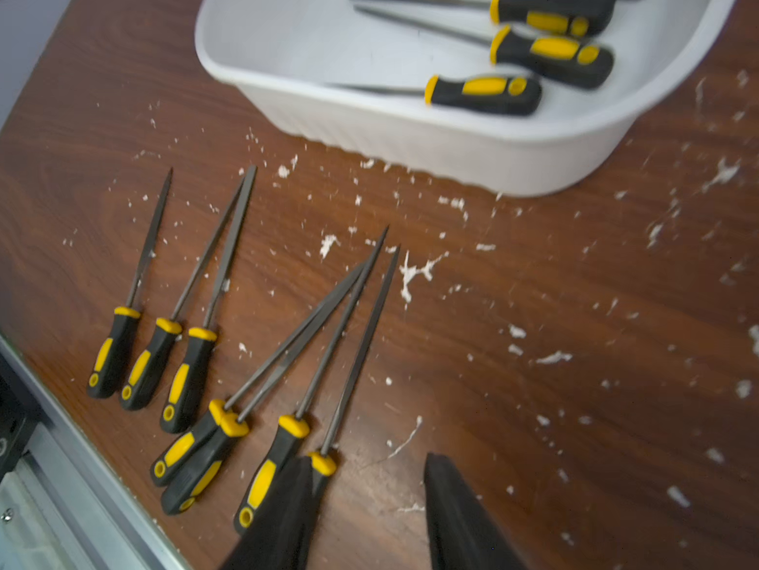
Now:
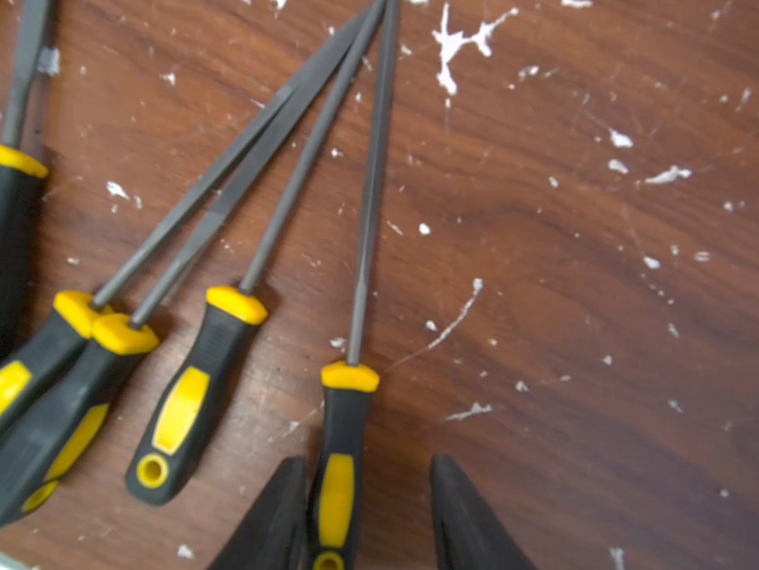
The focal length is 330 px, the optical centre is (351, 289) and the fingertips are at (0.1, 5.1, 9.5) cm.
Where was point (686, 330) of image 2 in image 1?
[573, 476]
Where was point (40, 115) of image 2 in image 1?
[218, 309]
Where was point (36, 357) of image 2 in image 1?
[197, 432]
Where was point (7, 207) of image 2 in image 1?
[199, 356]
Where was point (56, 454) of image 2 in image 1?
[196, 483]
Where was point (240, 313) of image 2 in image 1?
[293, 432]
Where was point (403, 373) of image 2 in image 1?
[372, 474]
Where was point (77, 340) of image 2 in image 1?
[214, 425]
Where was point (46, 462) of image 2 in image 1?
[192, 486]
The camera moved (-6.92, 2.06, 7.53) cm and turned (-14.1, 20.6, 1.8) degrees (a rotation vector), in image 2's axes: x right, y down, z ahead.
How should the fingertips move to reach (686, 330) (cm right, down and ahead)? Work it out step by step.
In image 1: (573, 476)
Lens distortion: small
With the camera's turn undone = (573, 476) rotated by (14.1, -20.6, -1.8) degrees = (421, 358)
Disparity in x = 421 − 686 = -265 px
Pixels from centre = 421 − 351 = 70 px
Depth = (focal length × move right − pixels from centre × move ahead) ÷ disparity = (330 × (-6.92) − 70 × 7.53) ÷ (-265) = (-2283.6 − 527.1) ÷ (-265) = -2810.7 ÷ (-265) = 10.6 cm
Right of the camera = (x − centre x) × depth ÷ focal length = (686 − 351) × 10.6 ÷ 330 = 10.8 cm
Down from the camera = (y − centre y) × depth ÷ focal length = (330 − 289) × 10.6 ÷ 330 = 1.3 cm
From the fingertips = (right, down, depth) − fingertips = (10.8, 1.3, 10.6) − (0.1, 5.1, 9.5) = (10.7, -3.8, 1.1) cm
Would closing now pinch that exact spot? no
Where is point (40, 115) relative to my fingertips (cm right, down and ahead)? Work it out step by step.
In image 1: (218, 309)
Lens distortion: small, but non-square pixels can throw off triangulation
Depth ≈ 11.2 cm
Right of the camera ≈ -10.6 cm
Down from the camera ≈ -5.5 cm
From the fingertips = (right, down, depth) − fingertips = (-10.6, -5.5, 11.2) − (0.1, 5.1, 9.5) = (-10.7, -10.6, 1.7) cm
Would closing now pinch that exact spot? no
